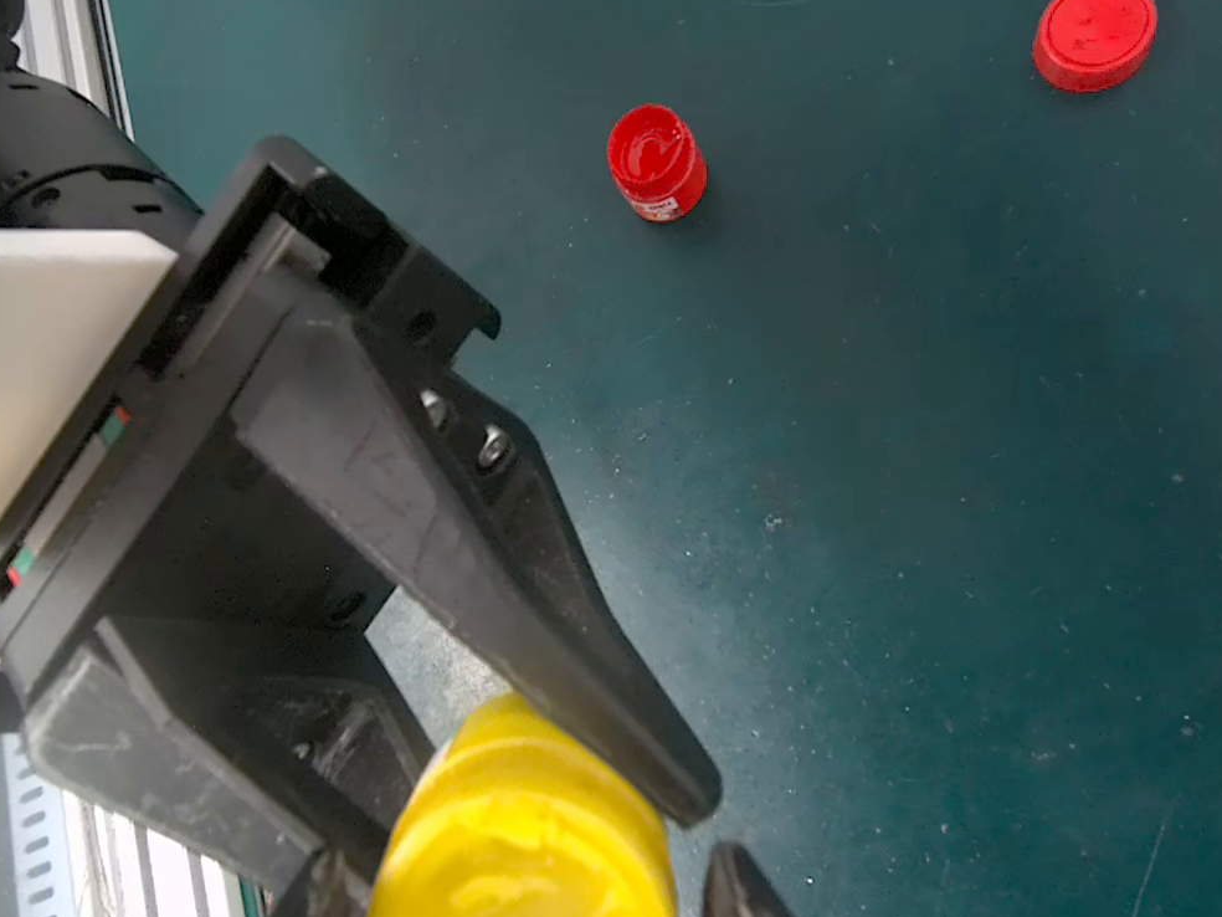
i wonder if the red jar is wider than 2.7 inches
(Y/N)
Answer:
N
how far is the red jar at column 656, row 164 from the red lid at column 1097, row 34 in real life
A rough figure will do. Tell me briefly.
Answer:
Around 6 inches, point to point.
Give the depth of the red jar relative to the camera. A rough figure will do. Tell me briefly.
Answer:
12 inches.
